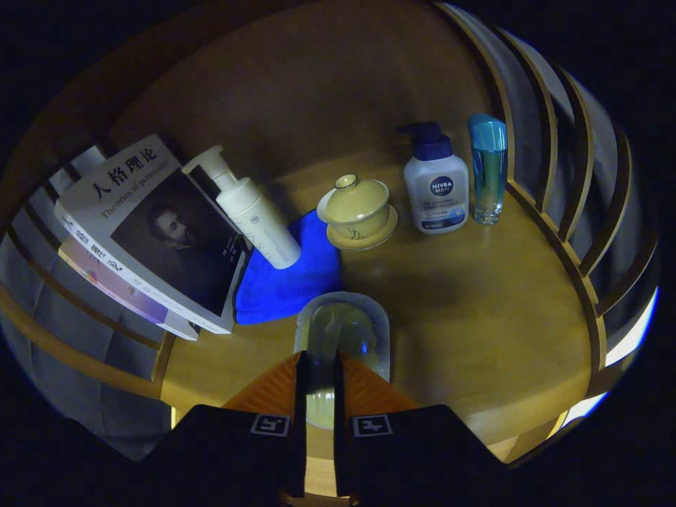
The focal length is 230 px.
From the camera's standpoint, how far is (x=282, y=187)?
0.303 m

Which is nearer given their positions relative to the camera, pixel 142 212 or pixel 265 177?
pixel 142 212

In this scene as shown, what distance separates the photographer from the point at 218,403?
18.5 cm

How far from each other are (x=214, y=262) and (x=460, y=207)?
0.962 ft

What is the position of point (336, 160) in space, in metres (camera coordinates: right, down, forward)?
(-0.001, -0.134, 0.268)

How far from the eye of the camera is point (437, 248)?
0.787 ft

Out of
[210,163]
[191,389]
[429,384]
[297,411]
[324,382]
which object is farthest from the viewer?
[191,389]

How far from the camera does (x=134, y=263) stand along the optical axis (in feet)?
0.488

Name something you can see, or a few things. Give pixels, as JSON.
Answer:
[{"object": "wooden rail", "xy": [563, 232]}]

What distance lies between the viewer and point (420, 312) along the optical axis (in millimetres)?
198

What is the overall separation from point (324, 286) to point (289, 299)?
42 mm

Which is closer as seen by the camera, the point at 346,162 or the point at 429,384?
the point at 429,384

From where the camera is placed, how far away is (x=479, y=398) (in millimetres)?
120

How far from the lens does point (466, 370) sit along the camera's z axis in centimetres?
14.4

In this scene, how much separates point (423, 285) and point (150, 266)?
0.270 metres

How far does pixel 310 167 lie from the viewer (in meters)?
0.277

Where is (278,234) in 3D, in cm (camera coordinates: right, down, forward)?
(-6.6, -2.4, 24.9)

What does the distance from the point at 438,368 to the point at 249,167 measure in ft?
1.103
